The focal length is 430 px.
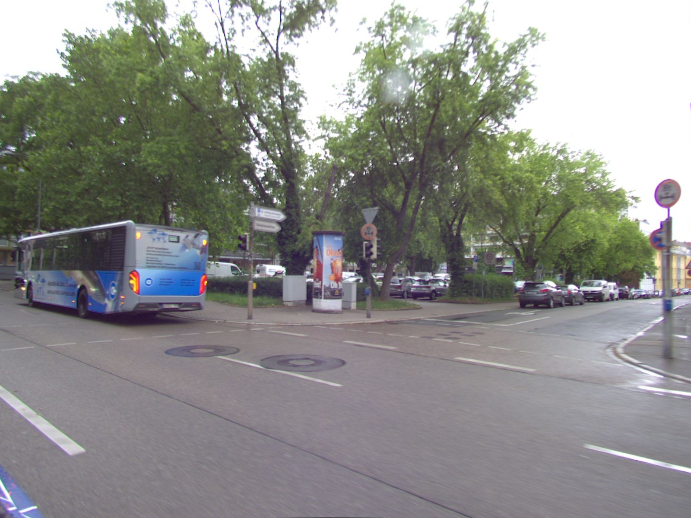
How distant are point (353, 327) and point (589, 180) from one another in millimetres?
30408

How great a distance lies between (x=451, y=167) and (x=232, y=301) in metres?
12.7

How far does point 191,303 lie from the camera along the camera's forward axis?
12.5 meters

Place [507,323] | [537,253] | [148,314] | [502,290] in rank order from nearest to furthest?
[148,314] < [507,323] < [502,290] < [537,253]

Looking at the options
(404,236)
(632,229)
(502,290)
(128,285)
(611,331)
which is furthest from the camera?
(632,229)

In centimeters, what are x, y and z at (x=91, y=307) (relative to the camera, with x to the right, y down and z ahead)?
(-773, 144, 1291)

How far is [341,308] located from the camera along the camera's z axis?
17.6 metres

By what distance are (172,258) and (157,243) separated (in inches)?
22.2

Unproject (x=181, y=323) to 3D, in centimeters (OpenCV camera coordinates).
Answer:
(-517, 196, 1341)

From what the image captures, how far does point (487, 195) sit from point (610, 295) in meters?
22.5

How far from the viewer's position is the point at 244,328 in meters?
12.6

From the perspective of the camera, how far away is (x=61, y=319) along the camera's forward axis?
1337cm

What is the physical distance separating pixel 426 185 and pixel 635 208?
75.8ft

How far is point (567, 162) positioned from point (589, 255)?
81.2 feet

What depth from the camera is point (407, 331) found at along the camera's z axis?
12624mm

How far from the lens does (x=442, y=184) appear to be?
71.2 ft

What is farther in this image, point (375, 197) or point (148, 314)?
point (375, 197)

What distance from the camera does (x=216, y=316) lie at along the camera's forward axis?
15.2m

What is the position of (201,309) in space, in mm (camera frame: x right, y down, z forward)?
(-4344, 1482, 12826)

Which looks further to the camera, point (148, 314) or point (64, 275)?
point (64, 275)

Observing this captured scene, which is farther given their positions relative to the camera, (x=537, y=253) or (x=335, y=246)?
(x=537, y=253)

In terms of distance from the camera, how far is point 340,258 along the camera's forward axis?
1741cm

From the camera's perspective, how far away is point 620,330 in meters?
14.7
